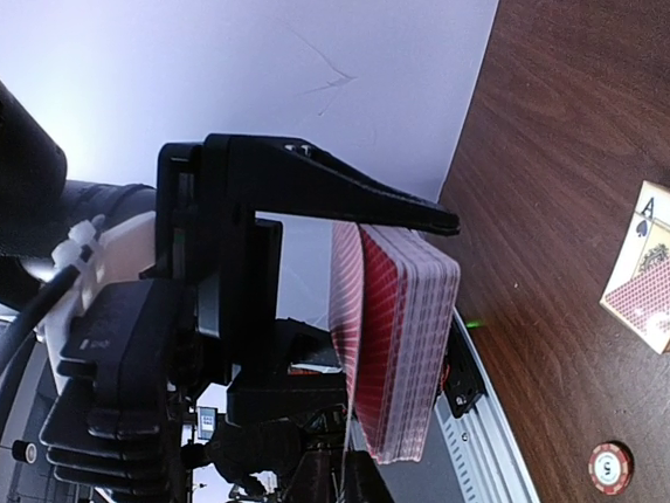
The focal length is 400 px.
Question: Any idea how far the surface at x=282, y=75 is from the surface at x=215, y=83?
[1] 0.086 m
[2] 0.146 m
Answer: 1

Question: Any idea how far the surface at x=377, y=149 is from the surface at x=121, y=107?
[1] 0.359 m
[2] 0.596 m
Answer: 1

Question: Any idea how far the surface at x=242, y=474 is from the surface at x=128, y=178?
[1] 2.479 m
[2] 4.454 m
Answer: 1

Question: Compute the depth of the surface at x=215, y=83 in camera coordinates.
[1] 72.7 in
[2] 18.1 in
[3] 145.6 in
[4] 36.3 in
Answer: 2

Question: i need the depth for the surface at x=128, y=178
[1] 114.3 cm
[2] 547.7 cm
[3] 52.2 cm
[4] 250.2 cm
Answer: 3

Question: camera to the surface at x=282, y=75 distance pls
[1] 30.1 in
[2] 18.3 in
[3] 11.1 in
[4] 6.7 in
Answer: 2

